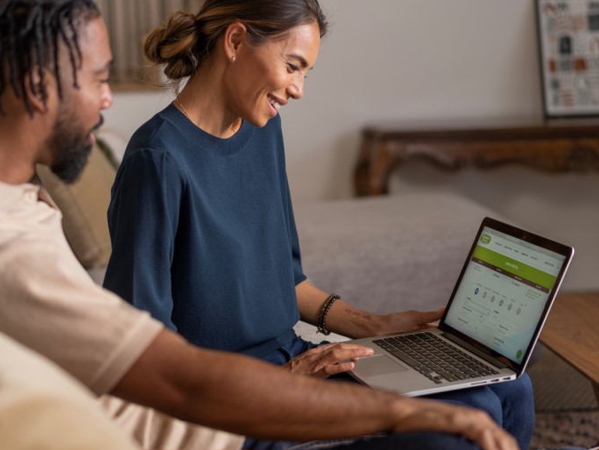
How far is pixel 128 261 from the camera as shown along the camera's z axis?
5.10ft

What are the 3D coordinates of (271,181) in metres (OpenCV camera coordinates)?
(-0.05, -0.08, 1.85)

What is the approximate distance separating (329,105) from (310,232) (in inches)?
53.3

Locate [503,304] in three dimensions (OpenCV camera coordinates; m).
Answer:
(0.35, 0.14, 1.77)

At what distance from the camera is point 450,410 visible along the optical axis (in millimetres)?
1226

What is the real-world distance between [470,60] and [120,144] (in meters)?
1.85

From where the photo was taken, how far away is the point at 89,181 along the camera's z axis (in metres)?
2.95

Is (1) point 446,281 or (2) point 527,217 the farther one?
(2) point 527,217

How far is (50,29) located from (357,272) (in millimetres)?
2114

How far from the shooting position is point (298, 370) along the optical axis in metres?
1.66

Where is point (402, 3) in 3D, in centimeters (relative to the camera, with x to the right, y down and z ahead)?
(46, -98, 450)

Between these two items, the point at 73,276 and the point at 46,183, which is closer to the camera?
the point at 73,276

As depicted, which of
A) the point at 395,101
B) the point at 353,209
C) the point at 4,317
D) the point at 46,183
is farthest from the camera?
the point at 395,101

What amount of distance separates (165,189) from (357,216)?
6.59 ft

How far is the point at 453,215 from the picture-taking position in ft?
11.6

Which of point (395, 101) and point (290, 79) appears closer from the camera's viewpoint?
point (290, 79)

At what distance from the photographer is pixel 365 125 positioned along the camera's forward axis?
4541 millimetres

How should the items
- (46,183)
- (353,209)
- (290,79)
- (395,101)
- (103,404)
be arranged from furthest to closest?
1. (395,101)
2. (353,209)
3. (46,183)
4. (290,79)
5. (103,404)

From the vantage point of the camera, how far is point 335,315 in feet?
6.45

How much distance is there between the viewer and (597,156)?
4.23 metres

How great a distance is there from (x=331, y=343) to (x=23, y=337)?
2.60 ft

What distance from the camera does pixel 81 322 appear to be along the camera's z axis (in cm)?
105

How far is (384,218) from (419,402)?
89.4 inches
